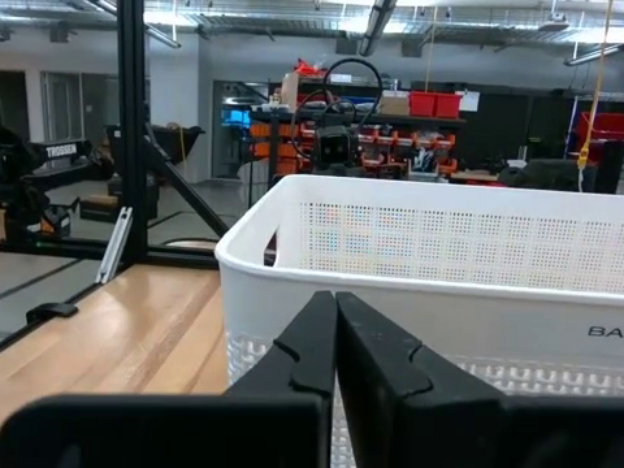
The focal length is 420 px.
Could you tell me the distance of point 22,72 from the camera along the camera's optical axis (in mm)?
4750

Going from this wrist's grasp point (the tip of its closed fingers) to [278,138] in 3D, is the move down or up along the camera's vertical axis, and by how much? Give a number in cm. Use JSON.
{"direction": "up", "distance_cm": 62.0}

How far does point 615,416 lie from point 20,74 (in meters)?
6.156

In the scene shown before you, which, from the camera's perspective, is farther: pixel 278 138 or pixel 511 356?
pixel 278 138

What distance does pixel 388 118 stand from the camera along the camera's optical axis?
88.23 inches

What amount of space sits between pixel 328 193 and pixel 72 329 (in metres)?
0.381

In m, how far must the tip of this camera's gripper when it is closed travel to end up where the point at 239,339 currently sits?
0.054

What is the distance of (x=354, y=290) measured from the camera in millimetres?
142

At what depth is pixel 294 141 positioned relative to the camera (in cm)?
248.8

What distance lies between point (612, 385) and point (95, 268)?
78.8 cm

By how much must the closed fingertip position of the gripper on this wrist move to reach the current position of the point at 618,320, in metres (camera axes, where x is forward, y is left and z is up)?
(0.032, -0.095, -0.009)

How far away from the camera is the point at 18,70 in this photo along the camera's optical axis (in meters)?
4.741

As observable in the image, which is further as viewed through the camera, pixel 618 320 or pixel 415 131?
pixel 415 131

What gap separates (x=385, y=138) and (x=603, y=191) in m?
1.240

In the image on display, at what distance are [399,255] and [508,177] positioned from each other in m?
3.158

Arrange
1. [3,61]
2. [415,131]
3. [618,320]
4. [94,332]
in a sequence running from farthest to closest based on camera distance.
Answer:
[3,61] > [415,131] > [94,332] > [618,320]

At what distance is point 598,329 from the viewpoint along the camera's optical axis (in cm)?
14.3

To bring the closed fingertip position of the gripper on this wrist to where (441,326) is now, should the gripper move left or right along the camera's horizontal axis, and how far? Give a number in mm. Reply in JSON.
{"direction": "right", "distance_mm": 40}

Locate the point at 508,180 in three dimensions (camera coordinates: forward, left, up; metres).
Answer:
(3.206, -1.465, 0.403)

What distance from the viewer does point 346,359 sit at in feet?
0.279

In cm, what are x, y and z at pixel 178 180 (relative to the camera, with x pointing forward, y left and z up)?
(77.1, 24.9, 10.0)

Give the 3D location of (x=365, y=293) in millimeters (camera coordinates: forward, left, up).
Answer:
(143, -18, -20)

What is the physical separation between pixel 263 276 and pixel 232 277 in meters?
0.012

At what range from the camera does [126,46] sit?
2.367ft

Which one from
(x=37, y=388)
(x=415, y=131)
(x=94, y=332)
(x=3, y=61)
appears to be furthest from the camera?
(x=3, y=61)

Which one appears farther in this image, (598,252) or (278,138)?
(278,138)

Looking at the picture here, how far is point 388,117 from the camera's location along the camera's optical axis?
2239 millimetres
